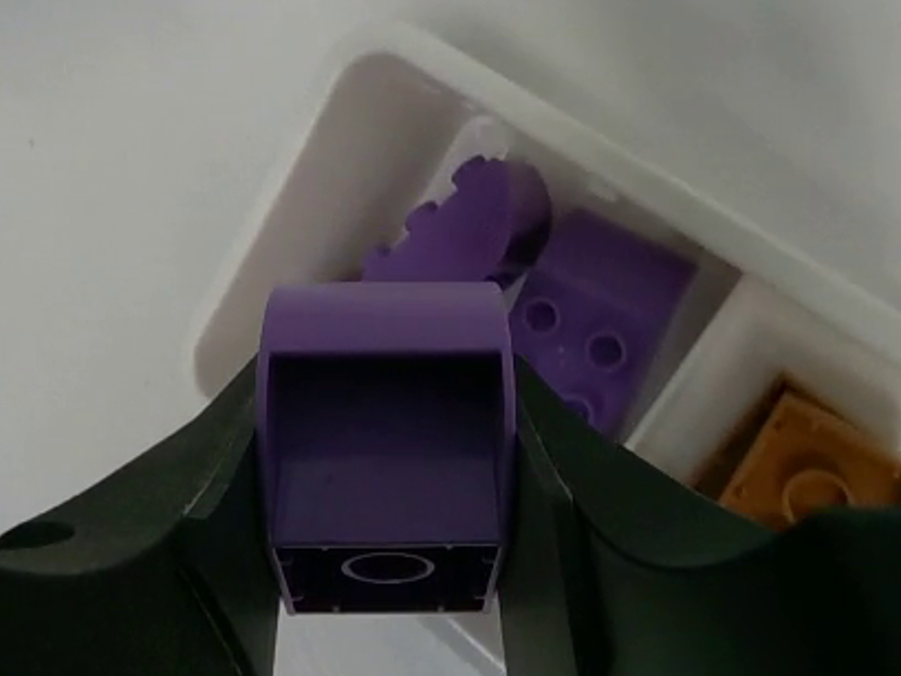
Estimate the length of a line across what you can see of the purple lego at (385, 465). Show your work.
True span ≈ 4.6 cm
Edges: (385, 285), (385, 611)
Span in the image = 611 - 285 = 326 px
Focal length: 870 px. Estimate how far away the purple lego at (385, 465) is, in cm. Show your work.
Depth = focal length · true span / span in the image = 870 · 4.6 / 326 = 12.3 cm
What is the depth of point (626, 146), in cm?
21.2
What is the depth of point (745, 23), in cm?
20.1
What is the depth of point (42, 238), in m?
0.291
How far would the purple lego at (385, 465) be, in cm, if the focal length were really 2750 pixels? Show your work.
Depth = focal length · true span / span in the image = 2750 · 4.6 / 326 = 38.8 cm
